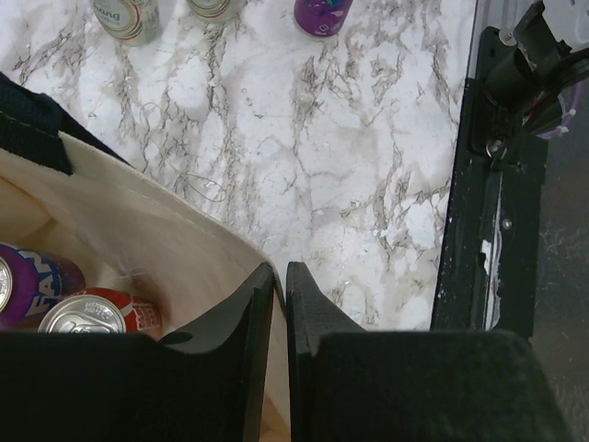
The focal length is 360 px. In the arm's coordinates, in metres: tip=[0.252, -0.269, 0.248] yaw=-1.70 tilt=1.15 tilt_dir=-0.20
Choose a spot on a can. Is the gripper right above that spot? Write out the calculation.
Can: at (132, 20)
Spot straight below the gripper: (252, 304)
Error right in the picture: about -0.135 m
Error up in the picture: about 0.278 m
Picture right, in the arm's axes = (cos(yaw), sin(yaw)) = (cos(-1.70), sin(-1.70)) = (-0.129, -0.992)
Picture up, in the arm's axes = (-sin(yaw), cos(yaw)) = (0.992, -0.129)
Move = error right * picture right + error up * picture up = -0.135 * (-0.129, -0.992) + 0.278 * (0.992, -0.129) = (0.293, 0.098) m
Target = tip + move = (0.252, -0.269) + (0.293, 0.098) = (0.545, -0.171) m
Length of the move = sqrt(0.293^2 + 0.098^2) = 0.309 m
Lined up (within 0.02 m)? 0.309 >= 0.02, so no
